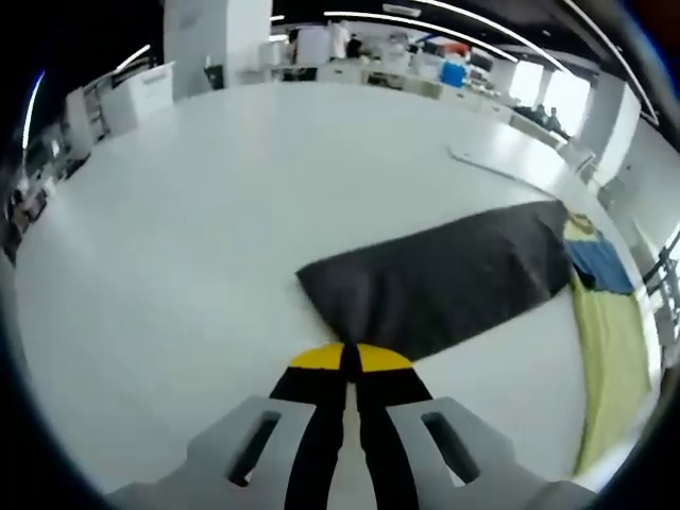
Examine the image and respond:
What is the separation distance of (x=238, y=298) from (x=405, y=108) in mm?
574

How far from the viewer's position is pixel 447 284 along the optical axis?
15.0cm

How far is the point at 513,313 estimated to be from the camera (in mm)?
139

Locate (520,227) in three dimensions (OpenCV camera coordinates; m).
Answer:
(0.191, -0.025, 0.198)

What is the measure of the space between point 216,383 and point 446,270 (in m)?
0.174

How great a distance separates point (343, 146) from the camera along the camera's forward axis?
11.51 inches

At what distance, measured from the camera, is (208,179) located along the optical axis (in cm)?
22.6

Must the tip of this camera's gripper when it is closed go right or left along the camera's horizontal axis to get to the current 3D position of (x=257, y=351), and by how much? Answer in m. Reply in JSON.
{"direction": "left", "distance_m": 0.051}

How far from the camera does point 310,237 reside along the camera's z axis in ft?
0.581

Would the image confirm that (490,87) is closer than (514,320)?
No

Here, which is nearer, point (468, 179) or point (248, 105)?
point (468, 179)

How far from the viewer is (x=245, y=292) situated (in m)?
0.141

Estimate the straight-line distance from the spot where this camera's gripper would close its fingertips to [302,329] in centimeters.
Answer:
2.6

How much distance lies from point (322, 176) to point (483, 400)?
0.815 ft

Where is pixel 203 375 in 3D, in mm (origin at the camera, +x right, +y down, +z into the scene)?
(-88, 76, 100)

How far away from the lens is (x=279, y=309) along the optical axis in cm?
13.6

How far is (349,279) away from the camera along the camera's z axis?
5.87 inches

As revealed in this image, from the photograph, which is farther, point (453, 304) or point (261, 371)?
point (453, 304)

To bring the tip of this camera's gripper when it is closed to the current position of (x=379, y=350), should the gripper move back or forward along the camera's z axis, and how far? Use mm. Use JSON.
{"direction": "back", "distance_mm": 24}

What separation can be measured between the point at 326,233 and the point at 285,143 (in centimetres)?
18.9

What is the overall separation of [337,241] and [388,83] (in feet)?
14.896

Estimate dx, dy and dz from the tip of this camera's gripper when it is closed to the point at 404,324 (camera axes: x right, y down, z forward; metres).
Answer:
(0.037, -0.005, 0.006)

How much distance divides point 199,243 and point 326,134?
0.826 feet

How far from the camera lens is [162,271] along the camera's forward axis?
141 mm

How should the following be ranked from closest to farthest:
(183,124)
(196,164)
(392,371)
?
(392,371) < (196,164) < (183,124)

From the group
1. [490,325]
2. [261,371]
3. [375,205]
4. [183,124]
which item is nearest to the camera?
[261,371]

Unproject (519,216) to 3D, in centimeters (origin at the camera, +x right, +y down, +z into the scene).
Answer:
(20.7, -4.2, 21.4)
